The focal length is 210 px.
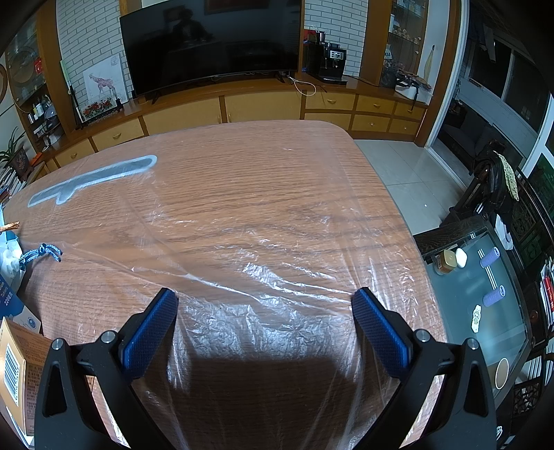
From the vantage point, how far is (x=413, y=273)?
123mm

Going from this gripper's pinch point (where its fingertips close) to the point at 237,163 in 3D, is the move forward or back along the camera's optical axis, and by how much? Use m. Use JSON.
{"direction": "forward", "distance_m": 0.057}

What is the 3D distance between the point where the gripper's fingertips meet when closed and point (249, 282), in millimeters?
15

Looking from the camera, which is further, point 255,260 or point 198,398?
point 255,260

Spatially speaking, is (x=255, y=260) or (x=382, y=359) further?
(x=255, y=260)

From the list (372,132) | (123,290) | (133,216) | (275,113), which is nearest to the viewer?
(123,290)

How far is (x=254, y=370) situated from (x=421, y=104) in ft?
8.046

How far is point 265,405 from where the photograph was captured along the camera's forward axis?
8.2cm

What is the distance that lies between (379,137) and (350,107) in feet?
1.639

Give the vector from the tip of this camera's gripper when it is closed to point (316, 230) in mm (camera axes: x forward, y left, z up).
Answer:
(15, -33, 39)

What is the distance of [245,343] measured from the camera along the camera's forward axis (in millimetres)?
102

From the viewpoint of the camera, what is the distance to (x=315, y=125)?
23.5 centimetres

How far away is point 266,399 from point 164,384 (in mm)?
55

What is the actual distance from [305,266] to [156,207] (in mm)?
124

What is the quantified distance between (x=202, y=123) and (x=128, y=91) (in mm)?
903

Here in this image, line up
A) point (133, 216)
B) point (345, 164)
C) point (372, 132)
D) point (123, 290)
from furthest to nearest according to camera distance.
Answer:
point (372, 132)
point (345, 164)
point (133, 216)
point (123, 290)

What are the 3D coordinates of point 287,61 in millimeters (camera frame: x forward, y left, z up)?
(1191, -151, 1270)

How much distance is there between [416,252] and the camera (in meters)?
0.133

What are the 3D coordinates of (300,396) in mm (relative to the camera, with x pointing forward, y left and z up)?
(85, -17, -83)

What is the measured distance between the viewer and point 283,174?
17.7cm

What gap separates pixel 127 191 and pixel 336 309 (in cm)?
20.0

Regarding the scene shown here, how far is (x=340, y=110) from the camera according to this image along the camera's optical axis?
143.7cm

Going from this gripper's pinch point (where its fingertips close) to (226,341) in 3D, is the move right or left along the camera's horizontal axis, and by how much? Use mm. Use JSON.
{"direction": "left", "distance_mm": 23}

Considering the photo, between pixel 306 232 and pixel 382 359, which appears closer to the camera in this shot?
pixel 382 359

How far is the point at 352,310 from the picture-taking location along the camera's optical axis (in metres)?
0.111

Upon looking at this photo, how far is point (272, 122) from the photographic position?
0.773 feet

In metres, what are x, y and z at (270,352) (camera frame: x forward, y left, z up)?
(0.099, -0.002, -0.062)
